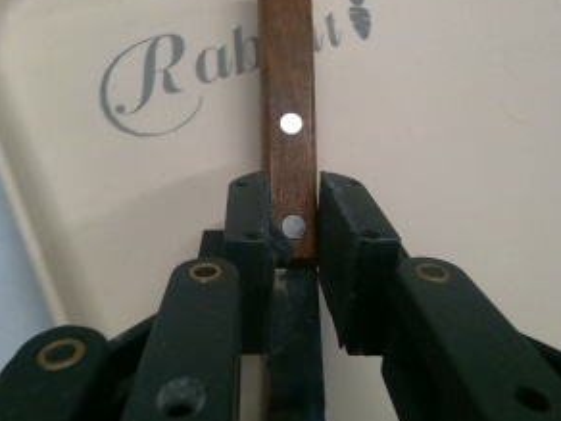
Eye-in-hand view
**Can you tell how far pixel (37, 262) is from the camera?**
8.8 centimetres

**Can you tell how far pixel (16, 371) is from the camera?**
5.2 centimetres

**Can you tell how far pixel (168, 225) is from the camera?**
11.1 centimetres

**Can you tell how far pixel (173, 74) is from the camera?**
12.4 centimetres

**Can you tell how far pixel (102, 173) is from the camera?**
10.9 centimetres

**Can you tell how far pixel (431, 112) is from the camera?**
14.8 centimetres

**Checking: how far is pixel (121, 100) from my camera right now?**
11.6 centimetres

